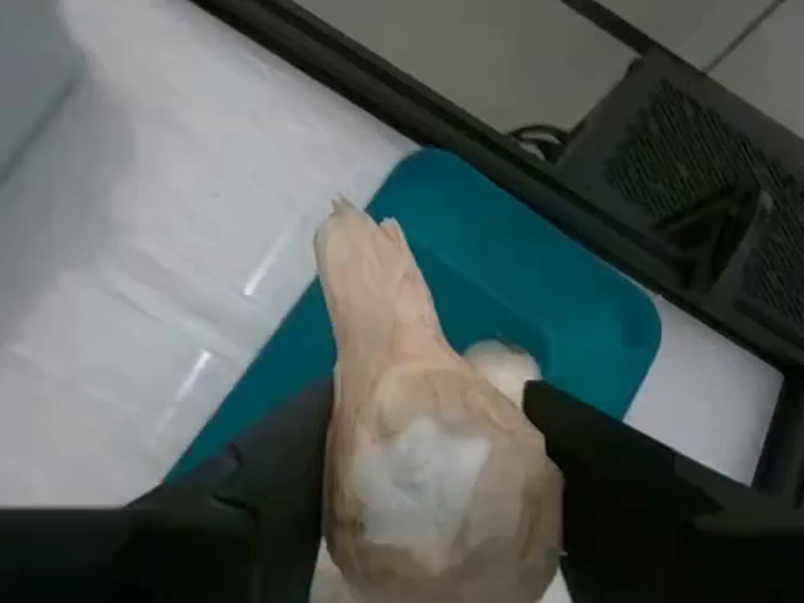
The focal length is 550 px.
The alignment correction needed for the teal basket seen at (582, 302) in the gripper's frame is 8 cm right and 3 cm down.
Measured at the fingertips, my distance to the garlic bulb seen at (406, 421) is 3 cm.
